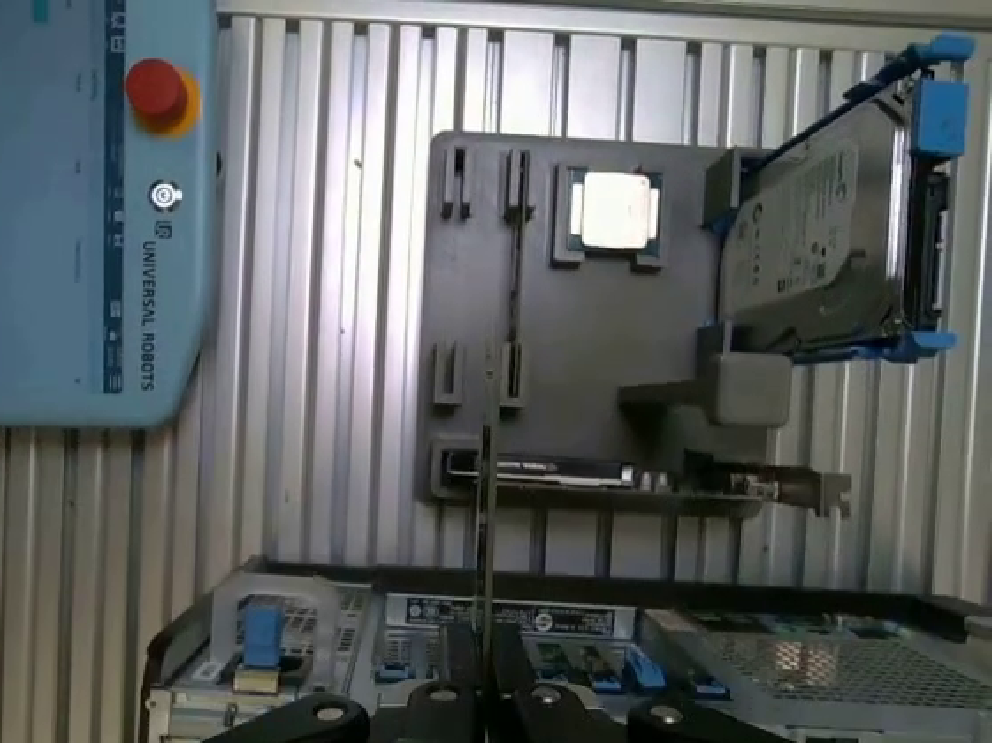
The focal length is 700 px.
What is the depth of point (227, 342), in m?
0.408
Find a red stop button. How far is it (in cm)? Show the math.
Pixel: (156, 87)
Edge pixels: (131, 105), (183, 79)
Apparent size = sqrt((183 - 131)^2 + (105 - 79)^2) = 58 px
Physical size: about 2.9 cm
Distance from the camera = focal length * physical size / apparent size = 700 * 2.9 / 58 = 35.0 cm
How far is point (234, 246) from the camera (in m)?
0.407
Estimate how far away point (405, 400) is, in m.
0.410
